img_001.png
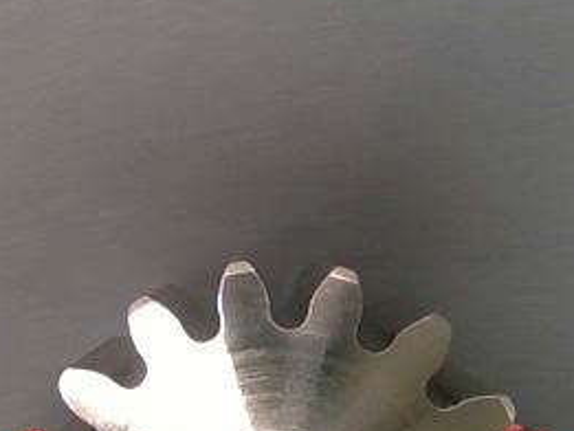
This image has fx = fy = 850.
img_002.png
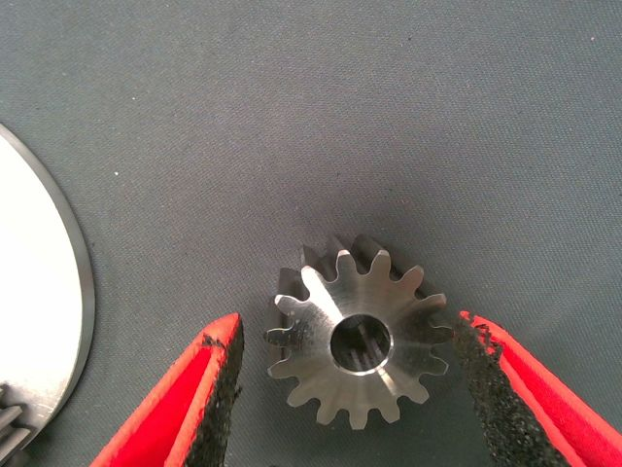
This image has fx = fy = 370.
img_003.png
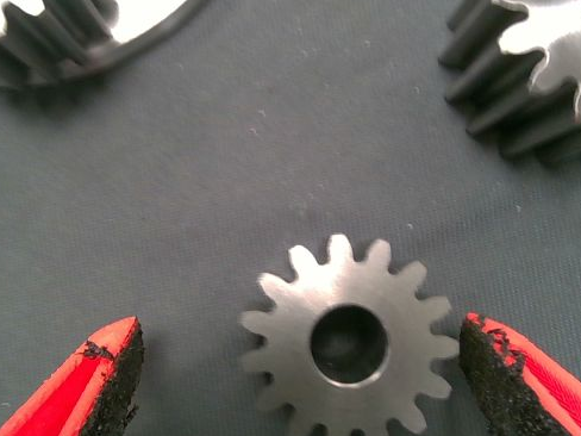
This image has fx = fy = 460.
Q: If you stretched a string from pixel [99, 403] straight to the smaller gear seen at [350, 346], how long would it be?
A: Around 5.9 cm
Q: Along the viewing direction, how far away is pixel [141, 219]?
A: Around 11.0 cm
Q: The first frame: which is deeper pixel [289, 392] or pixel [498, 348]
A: Pixel [498, 348]
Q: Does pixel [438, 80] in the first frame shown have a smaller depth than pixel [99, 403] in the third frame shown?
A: No
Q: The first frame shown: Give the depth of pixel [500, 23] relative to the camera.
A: Around 12.4 cm
